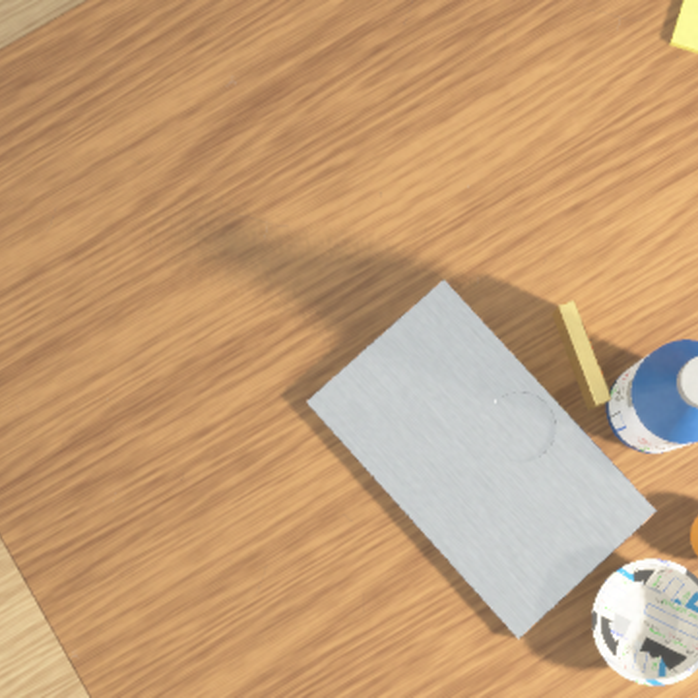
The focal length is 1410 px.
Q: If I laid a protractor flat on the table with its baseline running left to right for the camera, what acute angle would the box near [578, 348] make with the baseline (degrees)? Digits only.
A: 71
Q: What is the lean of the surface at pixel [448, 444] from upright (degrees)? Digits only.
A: 90
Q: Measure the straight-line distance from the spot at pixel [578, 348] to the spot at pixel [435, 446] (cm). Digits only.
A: 12.0
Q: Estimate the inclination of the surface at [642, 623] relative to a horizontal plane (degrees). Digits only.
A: 0
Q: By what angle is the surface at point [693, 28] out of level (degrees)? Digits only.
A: 0
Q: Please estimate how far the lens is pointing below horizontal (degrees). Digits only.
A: 82
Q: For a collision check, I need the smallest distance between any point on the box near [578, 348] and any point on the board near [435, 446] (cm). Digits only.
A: 1.4
